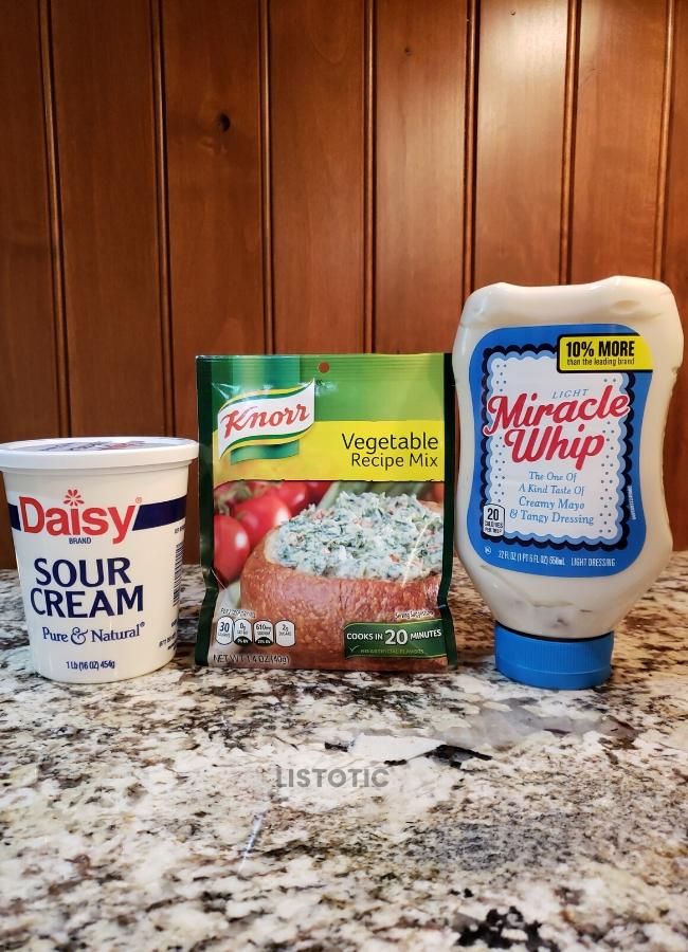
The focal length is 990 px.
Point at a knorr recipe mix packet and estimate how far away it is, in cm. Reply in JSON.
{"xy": [326, 512], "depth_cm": 50.9}
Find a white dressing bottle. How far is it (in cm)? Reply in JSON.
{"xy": [562, 464], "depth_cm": 45.9}
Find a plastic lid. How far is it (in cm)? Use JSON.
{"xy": [553, 659], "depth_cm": 47.1}
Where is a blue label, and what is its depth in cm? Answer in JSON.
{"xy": [558, 449], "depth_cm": 45.9}
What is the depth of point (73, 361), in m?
0.686
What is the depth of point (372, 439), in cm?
50.5
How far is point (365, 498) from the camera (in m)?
0.506
